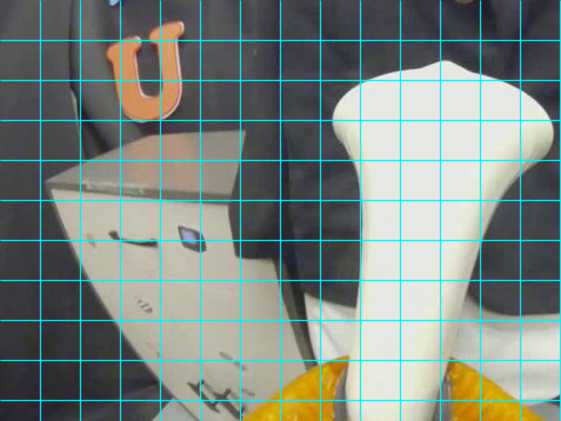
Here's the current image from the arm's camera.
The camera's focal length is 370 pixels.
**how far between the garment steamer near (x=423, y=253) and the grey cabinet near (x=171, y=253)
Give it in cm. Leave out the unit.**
46.2

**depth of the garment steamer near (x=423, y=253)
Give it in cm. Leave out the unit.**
11.0

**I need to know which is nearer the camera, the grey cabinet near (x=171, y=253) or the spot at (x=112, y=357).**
grey cabinet near (x=171, y=253)

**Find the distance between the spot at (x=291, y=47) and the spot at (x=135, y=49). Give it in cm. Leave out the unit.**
83.9

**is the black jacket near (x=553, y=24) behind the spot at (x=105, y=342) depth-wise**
no

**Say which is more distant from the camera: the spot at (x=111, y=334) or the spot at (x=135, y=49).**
spot at (x=111, y=334)

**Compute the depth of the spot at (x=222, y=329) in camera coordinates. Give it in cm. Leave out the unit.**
56.4

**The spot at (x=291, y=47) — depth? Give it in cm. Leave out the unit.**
30.4

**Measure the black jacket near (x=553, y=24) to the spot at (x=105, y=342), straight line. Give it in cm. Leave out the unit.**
135.2

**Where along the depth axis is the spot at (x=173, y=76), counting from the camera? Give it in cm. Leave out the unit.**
90.5

